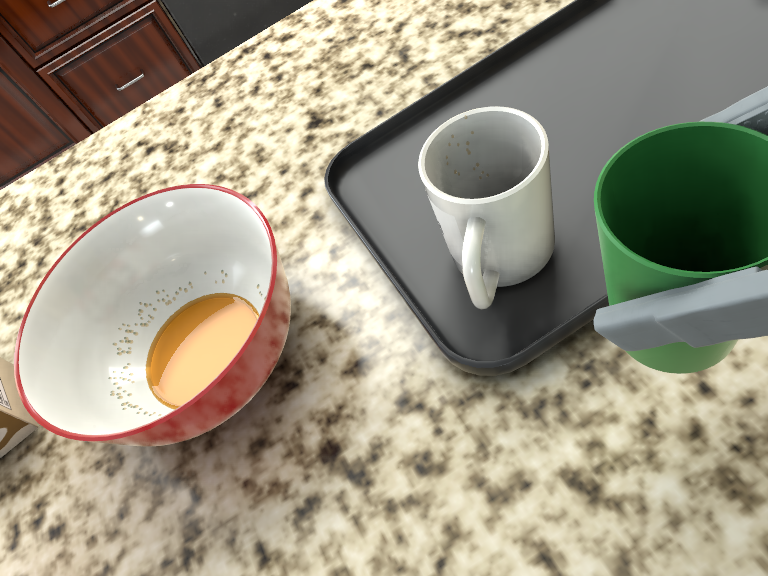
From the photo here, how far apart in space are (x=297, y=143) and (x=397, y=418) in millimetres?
306

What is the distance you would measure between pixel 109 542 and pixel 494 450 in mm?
276

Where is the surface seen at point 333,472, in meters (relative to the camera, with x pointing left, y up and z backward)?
(0.034, -0.123, -0.406)

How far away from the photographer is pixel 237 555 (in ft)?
1.30

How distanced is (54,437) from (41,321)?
105 millimetres

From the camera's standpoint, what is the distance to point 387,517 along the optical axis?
0.38 meters

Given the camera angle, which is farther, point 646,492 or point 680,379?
point 680,379

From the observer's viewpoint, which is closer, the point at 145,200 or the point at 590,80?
the point at 145,200

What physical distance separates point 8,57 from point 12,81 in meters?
0.08

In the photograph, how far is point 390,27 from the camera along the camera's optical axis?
2.128 feet

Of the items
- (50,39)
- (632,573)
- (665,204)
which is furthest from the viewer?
(50,39)

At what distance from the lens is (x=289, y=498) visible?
40.6 cm

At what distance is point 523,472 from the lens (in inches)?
14.60

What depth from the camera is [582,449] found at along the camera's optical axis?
1.207 feet

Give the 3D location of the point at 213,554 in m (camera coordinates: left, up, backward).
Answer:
(0.112, -0.175, -0.401)

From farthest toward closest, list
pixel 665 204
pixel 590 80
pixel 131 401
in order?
pixel 590 80
pixel 131 401
pixel 665 204

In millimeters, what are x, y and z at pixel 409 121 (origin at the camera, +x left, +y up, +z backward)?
(-23, 151, -553)

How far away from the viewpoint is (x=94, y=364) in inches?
18.61

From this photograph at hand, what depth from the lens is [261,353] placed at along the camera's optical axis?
0.39 metres

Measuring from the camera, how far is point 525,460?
1.228 ft

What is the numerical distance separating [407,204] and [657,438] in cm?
25.8

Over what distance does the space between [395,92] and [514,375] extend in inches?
12.53
